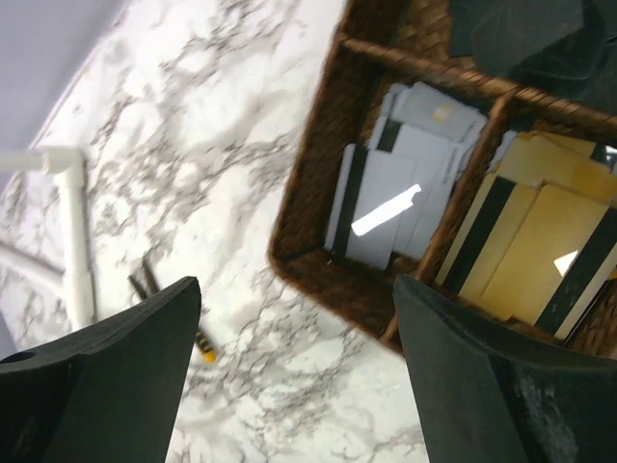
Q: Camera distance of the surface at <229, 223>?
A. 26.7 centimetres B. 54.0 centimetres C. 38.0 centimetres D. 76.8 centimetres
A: C. 38.0 centimetres
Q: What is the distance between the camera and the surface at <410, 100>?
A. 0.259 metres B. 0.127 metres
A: A. 0.259 metres
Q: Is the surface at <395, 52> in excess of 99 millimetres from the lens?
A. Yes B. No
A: A. Yes
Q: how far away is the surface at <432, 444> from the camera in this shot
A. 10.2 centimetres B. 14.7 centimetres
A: A. 10.2 centimetres
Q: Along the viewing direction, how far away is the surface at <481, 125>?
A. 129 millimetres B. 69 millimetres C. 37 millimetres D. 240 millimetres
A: D. 240 millimetres
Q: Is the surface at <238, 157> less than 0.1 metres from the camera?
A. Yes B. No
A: B. No
